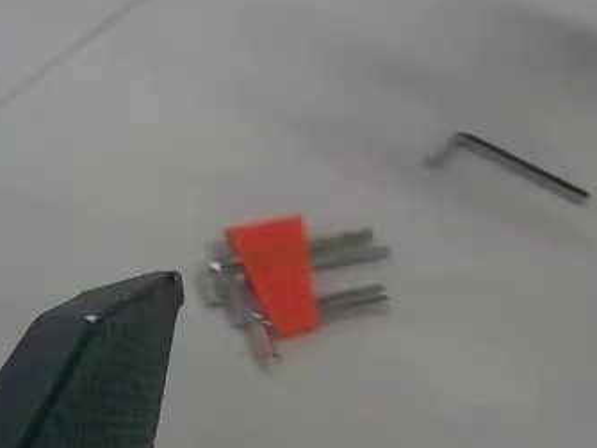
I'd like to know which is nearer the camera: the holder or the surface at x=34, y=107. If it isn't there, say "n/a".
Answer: holder
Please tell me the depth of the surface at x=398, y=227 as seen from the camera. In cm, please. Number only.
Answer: 27.7
